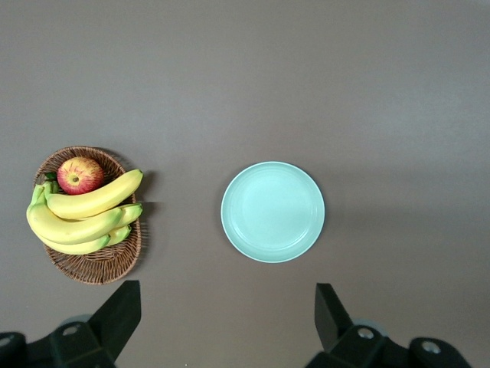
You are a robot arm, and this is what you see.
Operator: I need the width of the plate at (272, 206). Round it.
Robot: ~8 inches
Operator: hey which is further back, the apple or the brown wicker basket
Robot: The brown wicker basket
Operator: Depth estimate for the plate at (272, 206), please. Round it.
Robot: ~23 inches
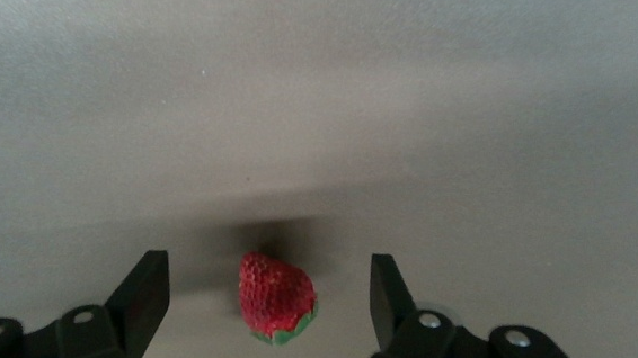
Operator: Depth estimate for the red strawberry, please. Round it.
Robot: ~7 inches
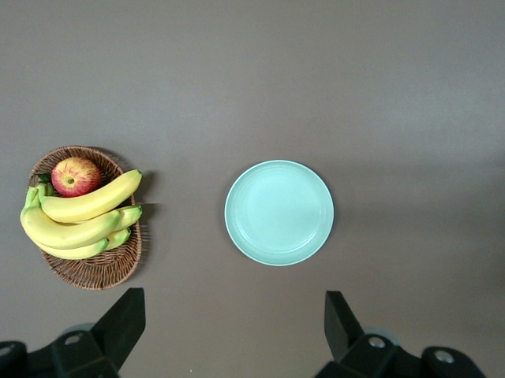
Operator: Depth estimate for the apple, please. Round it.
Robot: ~20 inches
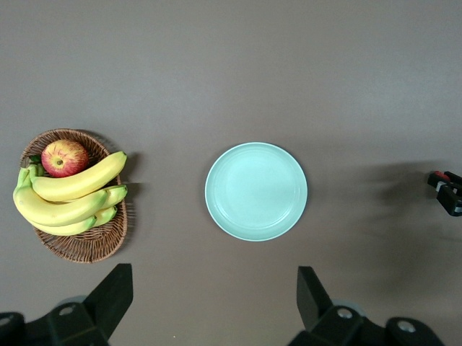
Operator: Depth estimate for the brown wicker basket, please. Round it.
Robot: ~23 inches
